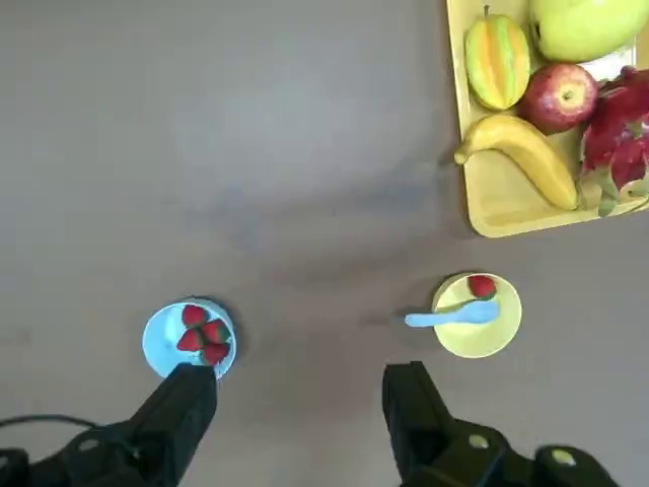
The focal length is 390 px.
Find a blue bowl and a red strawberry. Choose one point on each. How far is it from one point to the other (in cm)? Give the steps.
Blue bowl: pixel (165, 329), depth ≈ 53.9 cm
Red strawberry: pixel (481, 284), depth ≈ 52.8 cm
Gap in the image plane ≈ 43.5 cm
Depth gap = 53.9 - 52.8 = 1.1 cm
Straight-line distance = sqrt(gap in the image plane^2 + depth gap^2) = sqrt(43.5^2 + 1.1^2) = 43.5 cm
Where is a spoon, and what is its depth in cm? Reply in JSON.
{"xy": [477, 311], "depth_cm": 53.6}
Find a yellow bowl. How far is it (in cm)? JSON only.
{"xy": [467, 340], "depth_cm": 54.5}
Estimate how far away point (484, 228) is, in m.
0.508
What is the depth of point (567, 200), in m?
0.496
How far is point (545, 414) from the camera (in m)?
0.611
